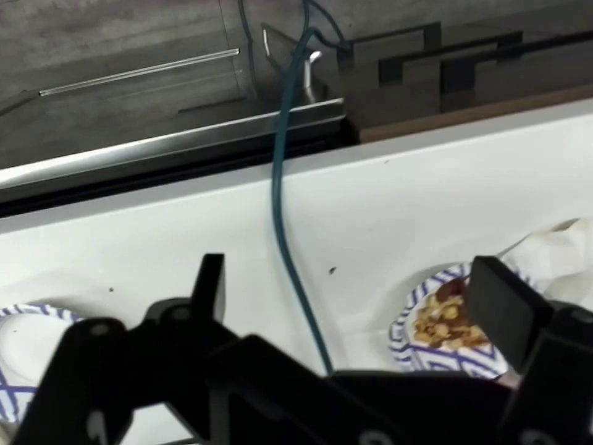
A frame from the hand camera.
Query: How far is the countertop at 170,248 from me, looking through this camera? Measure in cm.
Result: Close to 40.3 centimeters.
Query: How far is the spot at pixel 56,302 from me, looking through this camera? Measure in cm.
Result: Close to 41.2 centimeters.
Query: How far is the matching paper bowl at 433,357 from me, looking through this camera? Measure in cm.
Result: Close to 46.5 centimeters.
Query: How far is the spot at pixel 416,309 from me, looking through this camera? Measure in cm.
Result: Close to 45.2 centimeters.
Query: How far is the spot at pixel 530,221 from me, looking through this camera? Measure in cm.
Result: Close to 44.6 centimeters.
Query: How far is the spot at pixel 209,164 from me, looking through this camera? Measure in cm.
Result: Close to 42.9 centimeters.
